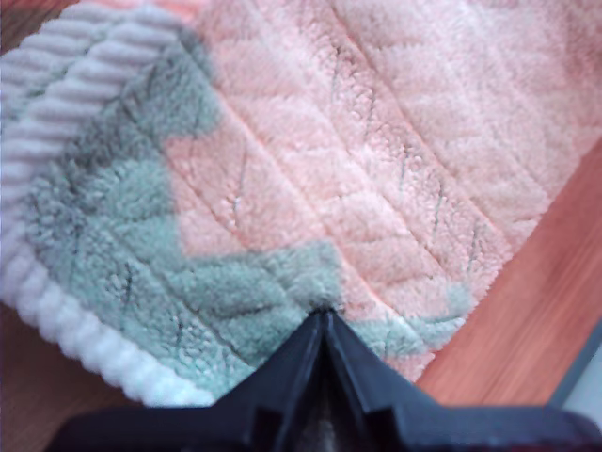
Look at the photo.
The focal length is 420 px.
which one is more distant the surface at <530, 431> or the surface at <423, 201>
the surface at <423, 201>

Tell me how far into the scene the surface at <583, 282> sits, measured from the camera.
16.0 centimetres from the camera.

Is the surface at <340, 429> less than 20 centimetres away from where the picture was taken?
Yep.

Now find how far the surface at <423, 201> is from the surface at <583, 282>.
7.4 centimetres

